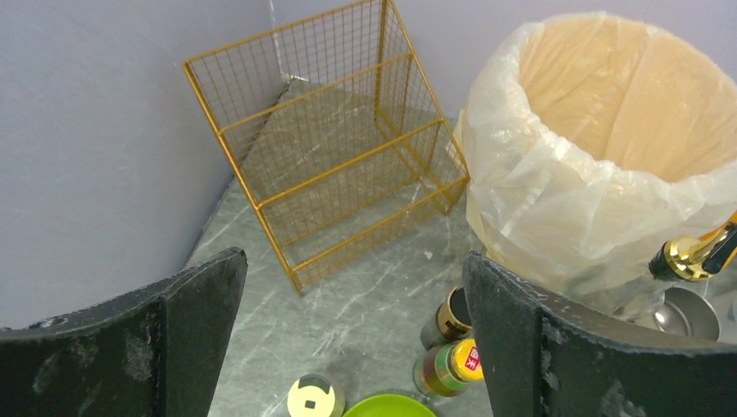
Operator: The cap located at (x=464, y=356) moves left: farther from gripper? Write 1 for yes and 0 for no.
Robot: 0
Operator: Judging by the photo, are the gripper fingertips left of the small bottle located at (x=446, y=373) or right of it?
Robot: Left.
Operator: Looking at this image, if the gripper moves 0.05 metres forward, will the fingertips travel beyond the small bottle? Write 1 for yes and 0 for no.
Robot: 1
